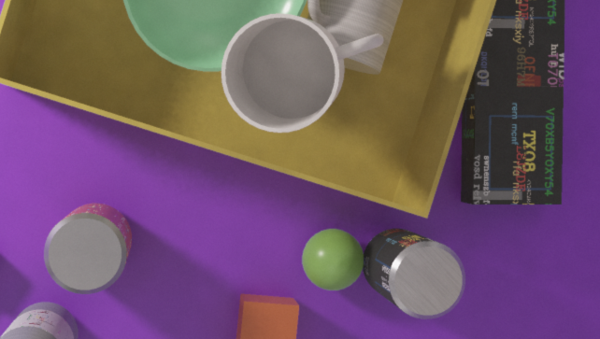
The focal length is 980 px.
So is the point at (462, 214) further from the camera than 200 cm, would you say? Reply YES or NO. NO
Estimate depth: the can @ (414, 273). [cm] 82.1 cm
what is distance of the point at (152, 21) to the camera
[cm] 80.7 cm
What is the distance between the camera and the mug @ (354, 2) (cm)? 84.8 cm
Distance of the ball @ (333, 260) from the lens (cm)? 87.8 cm
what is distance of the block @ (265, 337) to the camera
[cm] 88.6 cm
